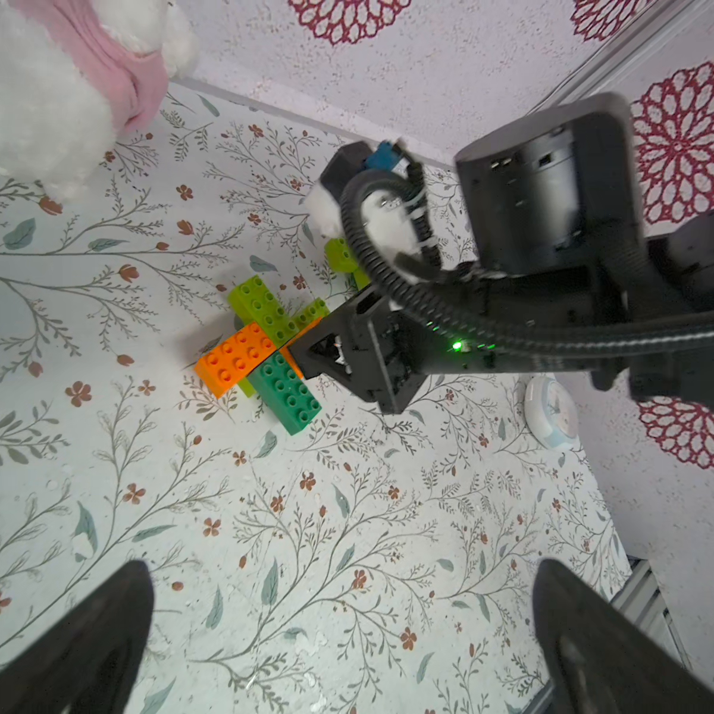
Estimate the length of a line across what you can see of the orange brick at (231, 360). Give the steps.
Real size ~ 6.3 cm
Edge pixels: (204, 382), (265, 335)
Apparent size = sqrt((265 - 204)**2 + (382 - 335)**2) = 77 px
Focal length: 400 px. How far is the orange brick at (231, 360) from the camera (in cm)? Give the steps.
Depth = focal length * real size / apparent size = 400 * 6.3 / 77 = 32.7 cm
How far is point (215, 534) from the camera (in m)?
0.312
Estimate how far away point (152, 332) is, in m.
0.336
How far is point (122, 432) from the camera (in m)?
0.300
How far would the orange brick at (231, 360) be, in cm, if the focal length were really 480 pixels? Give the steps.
Depth = focal length * real size / apparent size = 480 * 6.3 / 77 = 39.3 cm
